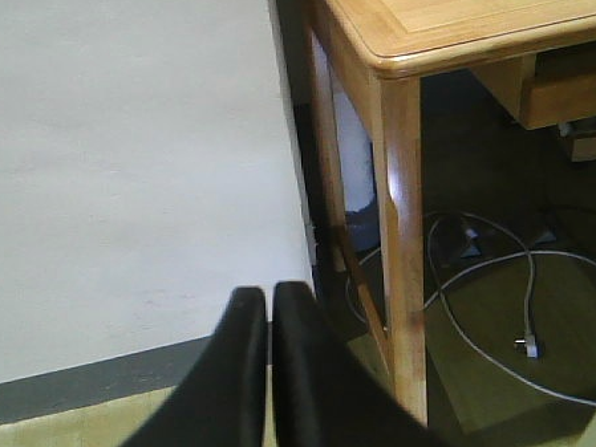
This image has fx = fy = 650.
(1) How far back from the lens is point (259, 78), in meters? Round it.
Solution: roughly 0.88 meters
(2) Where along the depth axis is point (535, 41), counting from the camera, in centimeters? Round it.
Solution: roughly 58 centimeters
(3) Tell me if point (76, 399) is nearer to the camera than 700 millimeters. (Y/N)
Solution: N
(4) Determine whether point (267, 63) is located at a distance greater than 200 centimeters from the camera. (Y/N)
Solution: N
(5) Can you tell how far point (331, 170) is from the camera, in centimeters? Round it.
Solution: roughly 125 centimeters
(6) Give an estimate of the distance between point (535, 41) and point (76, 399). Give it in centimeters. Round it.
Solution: roughly 97 centimeters
